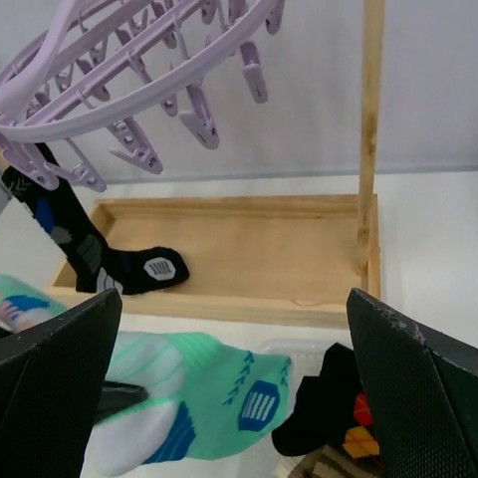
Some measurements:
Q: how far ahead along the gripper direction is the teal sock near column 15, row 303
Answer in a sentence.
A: In the pointing direction, the distance still to close between the jaws and the teal sock near column 15, row 303 is 43 mm.
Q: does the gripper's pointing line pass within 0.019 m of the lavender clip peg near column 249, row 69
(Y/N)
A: N
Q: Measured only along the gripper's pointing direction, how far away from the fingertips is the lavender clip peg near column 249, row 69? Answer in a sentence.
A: Looking down the gripper's axis, the fingertips are behind the lavender clip peg near column 249, row 69 by 272 mm.
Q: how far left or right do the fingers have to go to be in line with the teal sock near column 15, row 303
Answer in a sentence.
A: To line the gripper up with the teal sock near column 15, row 303, it needs to move 134 mm left.
